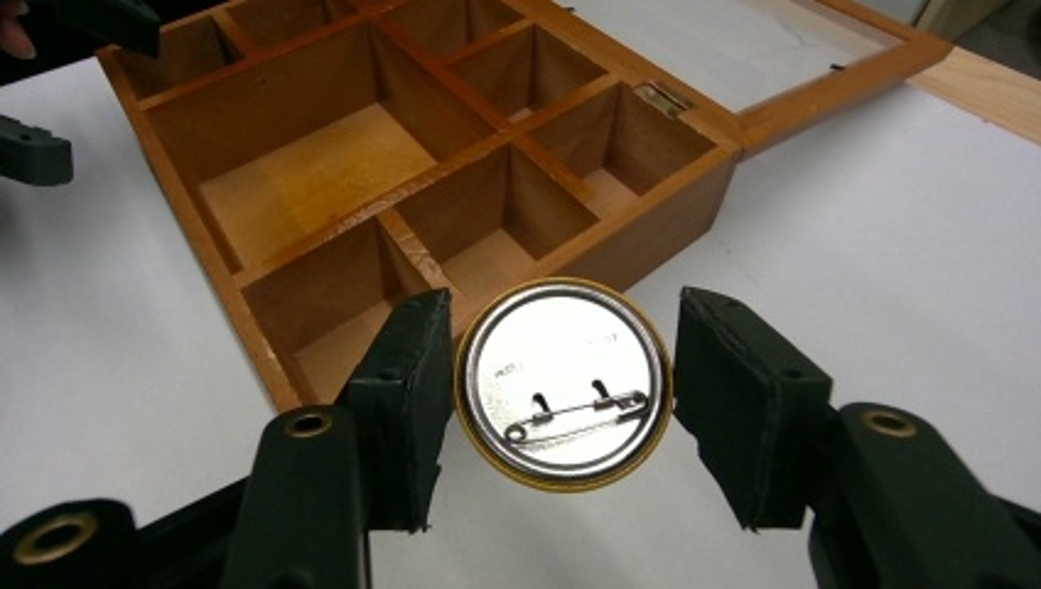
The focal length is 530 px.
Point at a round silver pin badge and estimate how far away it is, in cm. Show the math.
Position in the image: (561, 369)
Opposite edges: (457, 384), (669, 384)
Size in the image = 669 - 457 = 212 px
Physical size: about 3.6 cm
Depth = focal length * physical size / size in the image = 530 * 3.6 / 212 = 9.0 cm
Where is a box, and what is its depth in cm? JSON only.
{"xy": [403, 148], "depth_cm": 29.2}
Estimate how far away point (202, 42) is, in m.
0.294
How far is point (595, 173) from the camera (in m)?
0.274
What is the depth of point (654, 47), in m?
0.336
